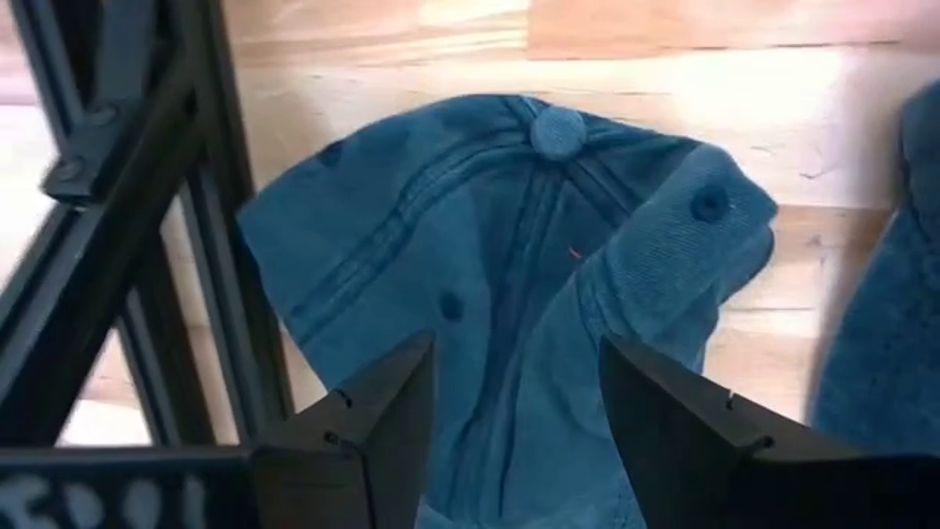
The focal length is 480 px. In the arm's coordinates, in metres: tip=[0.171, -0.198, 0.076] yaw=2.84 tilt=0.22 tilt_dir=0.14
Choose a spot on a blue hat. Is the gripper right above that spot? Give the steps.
Blue hat: pixel (523, 227)
Where the gripper would land: (541, 243)
Error right in the picture ≈ -0.007 m
Error up in the picture ≈ 0.005 m
Picture right, in the arm's axes = (cos(yaw), sin(yaw)) = (cos(2.84), sin(2.84)) = (-0.955, 0.297)
Picture up, in the arm's axes = (-sin(yaw), cos(yaw)) = (-0.297, -0.955)
Move = error right · picture right + error up · picture up = -0.007 · (-0.955, 0.297) + 0.005 · (-0.297, -0.955) = (0.005, -0.007) m
Target = tip + move = (0.171, -0.198) + (0.005, -0.007) = (0.176, -0.205) m
Distance to move = √(0.005² + (-0.007)²) = 0.009 m
Lined up (within 0.02 m)? 0.009 < 0.02, so yes
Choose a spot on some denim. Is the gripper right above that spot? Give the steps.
Denim: pixel (876, 406)
Where the gripper would land: (541, 243)
Error right in the picture ≈ 0.131 m
Error up in the picture ≈ -0.062 m
Picture right, in the arm's axes = (cos(yaw), sin(yaw)) = (cos(2.84), sin(2.84)) = (-0.955, 0.297)
Picture up, in the arm's axes = (-sin(yaw), cos(yaw)) = (-0.297, -0.955)
Move = error right · picture right + error up · picture up = 0.131 · (-0.955, 0.297) + (-0.062) · (-0.297, -0.955) = (-0.107, 0.098) m
Target = tip + move = (0.171, -0.198) + (-0.107, 0.098) = (0.064, -0.100) m
Distance to move = √((-0.107)² + 0.098²) = 0.145 m
Lined up (within 0.02 m)? 0.145 ≥ 0.02, so no
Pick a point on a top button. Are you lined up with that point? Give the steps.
Top button: pixel (560, 131)
Where the gripper would land: (541, 243)
Error right in the picture ≈ 0.004 m
Error up in the picture ≈ 0.038 m
Picture right, in the arm's axes = (cos(yaw), sin(yaw)) = (cos(2.84), sin(2.84)) = (-0.955, 0.297)
Picture up, in the arm's axes = (-sin(yaw), cos(yaw)) = (-0.297, -0.955)
Move = error right · picture right + error up · picture up = 0.004 · (-0.955, 0.297) + 0.038 · (-0.297, -0.955) = (-0.015, -0.035) m
Target = tip + move = (0.171, -0.198) + (-0.015, -0.035) = (0.156, -0.233) m
Distance to move = √((-0.015)² + (-0.035)²) = 0.038 m
Lined up (within 0.02 m)? 0.038 ≥ 0.02, so no
